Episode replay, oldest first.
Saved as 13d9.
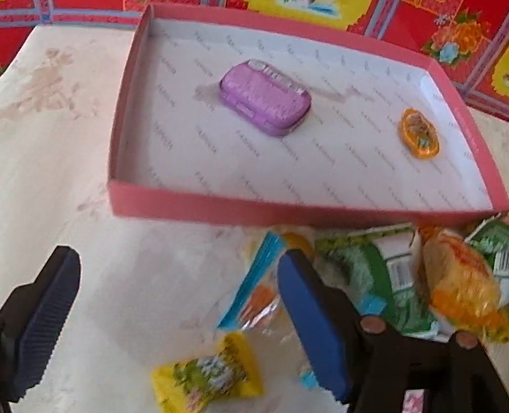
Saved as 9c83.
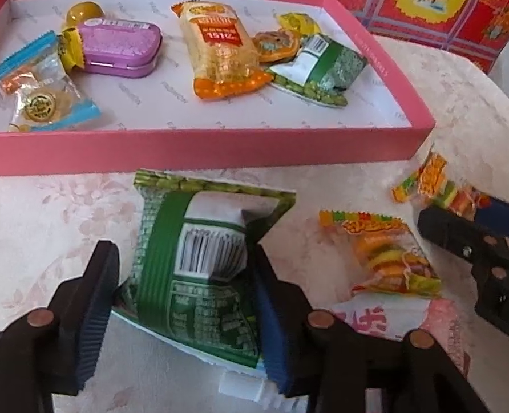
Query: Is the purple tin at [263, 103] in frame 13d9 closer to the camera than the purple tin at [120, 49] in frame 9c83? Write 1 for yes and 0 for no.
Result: 0
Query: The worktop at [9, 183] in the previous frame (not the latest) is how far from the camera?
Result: about 15.6 centimetres
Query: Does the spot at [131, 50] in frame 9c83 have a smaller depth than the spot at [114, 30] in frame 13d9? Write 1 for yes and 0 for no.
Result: 1
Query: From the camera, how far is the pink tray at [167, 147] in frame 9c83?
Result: about 14.3 centimetres
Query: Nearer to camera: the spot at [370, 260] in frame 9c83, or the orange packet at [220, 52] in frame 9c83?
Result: the spot at [370, 260] in frame 9c83
